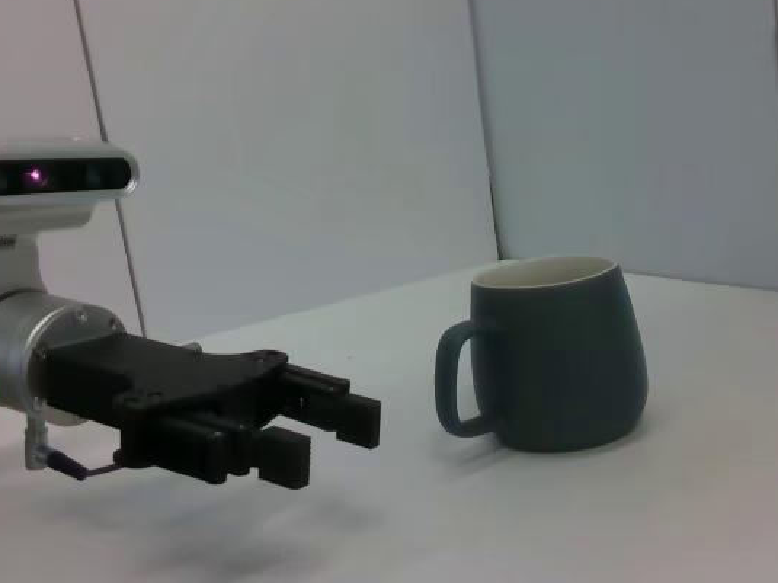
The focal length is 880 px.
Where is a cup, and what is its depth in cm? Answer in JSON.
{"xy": [553, 329], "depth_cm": 45.5}
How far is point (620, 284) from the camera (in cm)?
47.4
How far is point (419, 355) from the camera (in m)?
0.679
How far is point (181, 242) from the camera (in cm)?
83.7
